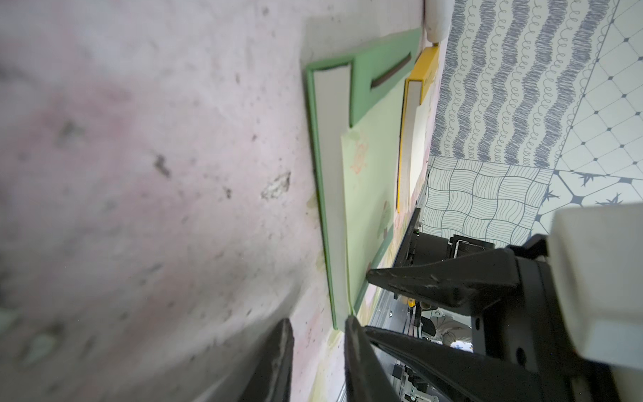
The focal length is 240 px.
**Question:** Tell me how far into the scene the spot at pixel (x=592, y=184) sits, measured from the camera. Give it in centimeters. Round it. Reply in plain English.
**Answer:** The camera is separated from the spot at pixel (x=592, y=184) by 53 centimeters.

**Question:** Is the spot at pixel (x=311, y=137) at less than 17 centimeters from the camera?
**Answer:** yes

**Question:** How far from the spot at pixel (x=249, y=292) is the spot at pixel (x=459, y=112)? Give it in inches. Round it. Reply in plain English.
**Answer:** The distance from the spot at pixel (x=459, y=112) to the spot at pixel (x=249, y=292) is 27 inches.

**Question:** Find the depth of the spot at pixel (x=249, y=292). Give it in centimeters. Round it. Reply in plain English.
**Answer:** In this image, the depth of the spot at pixel (x=249, y=292) is roughly 7 centimeters.

